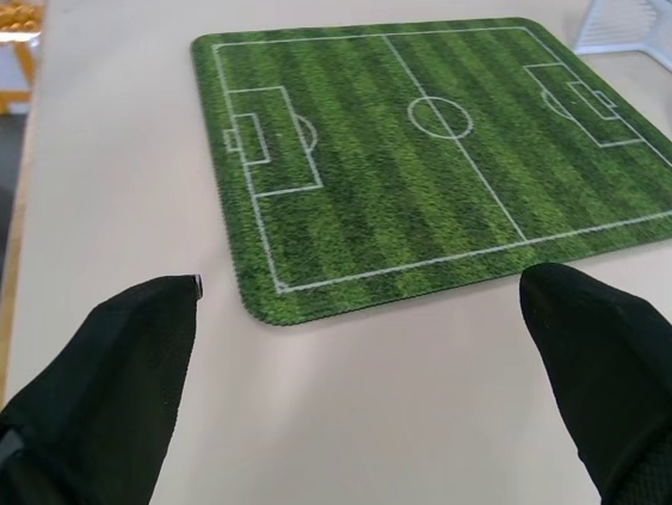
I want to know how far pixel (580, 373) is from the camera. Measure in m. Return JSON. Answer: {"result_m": 0.080}
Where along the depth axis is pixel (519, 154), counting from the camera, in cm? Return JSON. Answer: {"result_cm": 23.1}
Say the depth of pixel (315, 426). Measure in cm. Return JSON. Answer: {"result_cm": 14.2}
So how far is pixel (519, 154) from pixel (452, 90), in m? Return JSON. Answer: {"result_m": 0.060}
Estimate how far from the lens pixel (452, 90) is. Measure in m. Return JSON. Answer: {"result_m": 0.264}
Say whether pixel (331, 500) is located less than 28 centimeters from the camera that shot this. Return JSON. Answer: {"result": true}
